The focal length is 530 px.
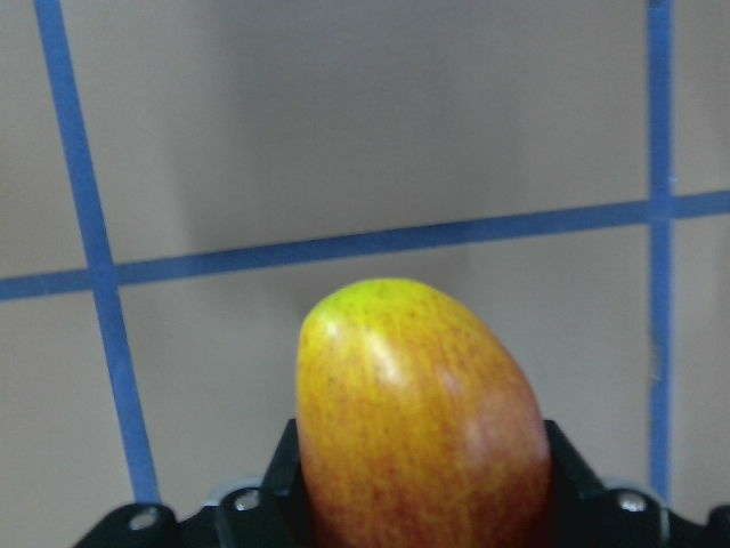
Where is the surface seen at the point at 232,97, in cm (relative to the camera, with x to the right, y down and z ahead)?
(-5.7, -7.5, 22.2)

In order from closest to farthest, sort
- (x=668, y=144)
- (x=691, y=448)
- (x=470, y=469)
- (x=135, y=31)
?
(x=470, y=469) < (x=135, y=31) < (x=668, y=144) < (x=691, y=448)

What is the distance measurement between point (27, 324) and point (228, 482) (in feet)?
0.376

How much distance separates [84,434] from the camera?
24.3cm

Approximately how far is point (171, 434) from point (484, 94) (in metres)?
0.208

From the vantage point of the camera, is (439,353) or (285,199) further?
(285,199)

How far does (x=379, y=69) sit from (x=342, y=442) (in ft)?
0.537

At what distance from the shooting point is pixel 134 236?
9.03 inches

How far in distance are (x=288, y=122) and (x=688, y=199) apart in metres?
0.183

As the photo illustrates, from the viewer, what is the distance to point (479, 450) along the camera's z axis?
0.114m

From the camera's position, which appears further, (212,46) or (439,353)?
(212,46)

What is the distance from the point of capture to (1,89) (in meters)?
0.216

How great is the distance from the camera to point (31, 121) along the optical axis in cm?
21.9

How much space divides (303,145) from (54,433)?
0.174 m

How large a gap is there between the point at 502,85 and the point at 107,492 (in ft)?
0.845

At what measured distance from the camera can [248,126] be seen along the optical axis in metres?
0.225

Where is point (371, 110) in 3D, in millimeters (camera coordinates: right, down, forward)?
(1, -71, 227)

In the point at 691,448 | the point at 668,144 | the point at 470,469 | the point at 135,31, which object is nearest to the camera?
the point at 470,469

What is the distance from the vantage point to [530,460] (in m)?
0.121

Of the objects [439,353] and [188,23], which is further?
[188,23]

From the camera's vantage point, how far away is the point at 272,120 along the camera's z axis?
22.5cm

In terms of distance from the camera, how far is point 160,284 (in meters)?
0.233

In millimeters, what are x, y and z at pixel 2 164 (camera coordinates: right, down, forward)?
(-153, -47, 221)
